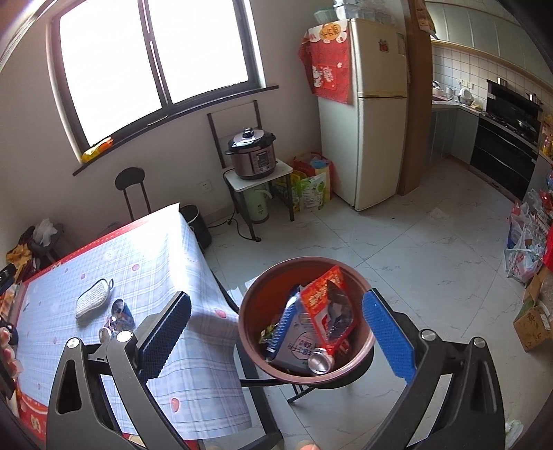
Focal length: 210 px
Prompt: Point (287, 181) or the silver can at (319, 361): which one is nearer the camera?
Response: The silver can at (319, 361)

Prompt: Point (192, 195) or the blue box at (293, 342): which one is nearer the camera?
Response: The blue box at (293, 342)

Prompt: The brown bin at (303, 318) or point (141, 171): which one is nearer the camera?
Response: The brown bin at (303, 318)

Prompt: The red wrapper at (328, 308) or point (162, 159): which one is nearer the camera?
Response: The red wrapper at (328, 308)

